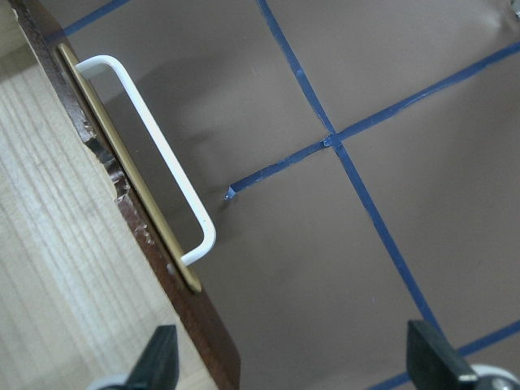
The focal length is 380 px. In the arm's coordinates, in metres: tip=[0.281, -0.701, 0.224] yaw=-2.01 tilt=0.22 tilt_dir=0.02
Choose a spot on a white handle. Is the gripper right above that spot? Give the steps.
White handle: at (94, 65)
Where the gripper would land: (296, 274)
Offset right in the image ≈ -0.144 m
Offset up in the image ≈ 0.168 m
Image right, in the arm's axes = (cos(yaw), sin(yaw)) = (cos(-2.01), sin(-2.01)) = (-0.425, -0.905)
Image up, in the arm's axes = (-sin(yaw), cos(yaw)) = (0.905, -0.425)
Move = offset right × image right + offset up × image up = -0.144 × (-0.425, -0.905) + 0.168 × (0.905, -0.425) = (0.213, 0.059) m
Goal = tip + move = (0.281, -0.701) + (0.213, 0.059) = (0.494, -0.642) m
Distance to move = √(0.213² + 0.059²) = 0.221 m
Lined up (within 0.02 m)? 0.221 ≥ 0.02, so no
